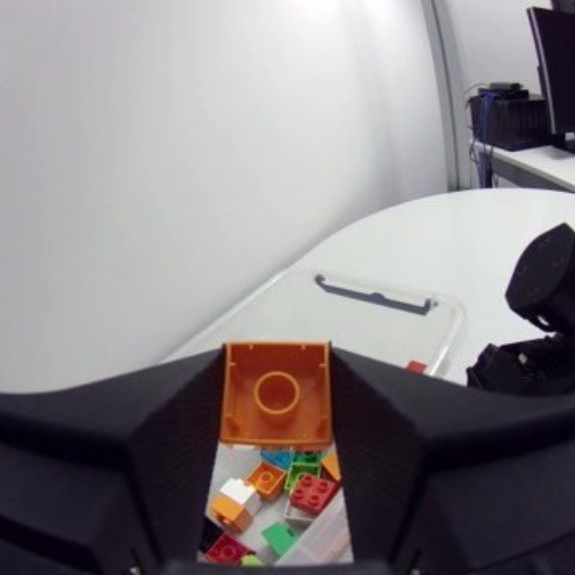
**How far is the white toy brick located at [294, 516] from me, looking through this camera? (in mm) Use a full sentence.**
The range from the camera to the white toy brick located at [294, 516] is 277mm.

